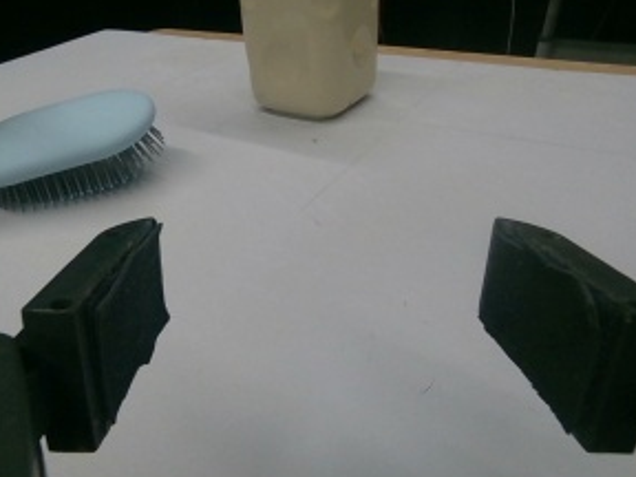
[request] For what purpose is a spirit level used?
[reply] A spirit level is used to check whether a surface is horizontal or vertical.
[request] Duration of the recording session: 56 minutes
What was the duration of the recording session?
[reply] 56 minutes
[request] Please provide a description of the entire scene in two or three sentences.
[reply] A light blue hairbrush lies bristles down on the left side of a white surface, and a cream-coloured, square-sided container stands farther back. Two dark gripper fingers extend into view from the left and right edges. The area beyond the surface is dark.
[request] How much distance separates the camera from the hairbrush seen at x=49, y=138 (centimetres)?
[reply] Approx. 26.7 cm.
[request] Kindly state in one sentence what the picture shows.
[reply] The picture shows a light blue hairbrush and a cream-coloured container on a white surface, viewed between two dark gripper fingers.
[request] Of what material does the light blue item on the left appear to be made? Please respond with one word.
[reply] Plastic
